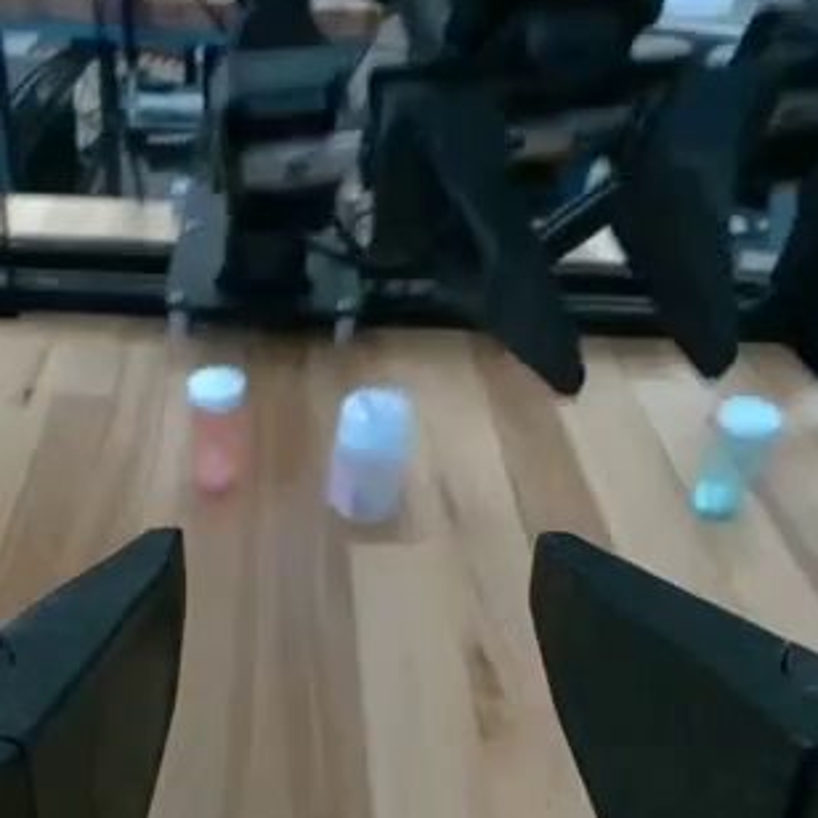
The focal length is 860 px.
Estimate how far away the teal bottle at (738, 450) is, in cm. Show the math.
Actual size: about 6.6 cm
Edges: (716, 518), (757, 397)
Size in pixels = sqrt((757 - 716)^2 + (518 - 397)^2) = 128 px
Depth = focal length * actual size / size in pixels = 860 * 6.6 / 128 = 44.3 cm
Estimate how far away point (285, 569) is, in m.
0.396
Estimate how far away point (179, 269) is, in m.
0.570
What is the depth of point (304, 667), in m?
0.353
